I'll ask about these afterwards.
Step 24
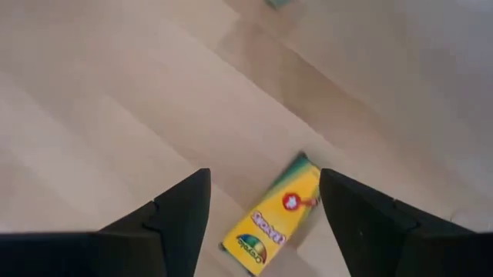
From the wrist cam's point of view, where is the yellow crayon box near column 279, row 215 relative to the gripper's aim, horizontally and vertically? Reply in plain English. Go 1.6 cm to the right and 7.2 cm down.
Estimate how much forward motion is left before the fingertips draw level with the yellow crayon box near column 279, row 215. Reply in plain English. 6.8 cm in the pointing direction.
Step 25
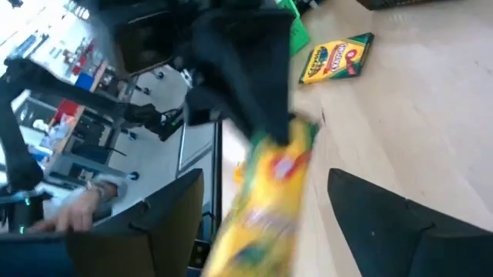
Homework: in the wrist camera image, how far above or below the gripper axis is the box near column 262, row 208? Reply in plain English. Go 2.0 cm down.
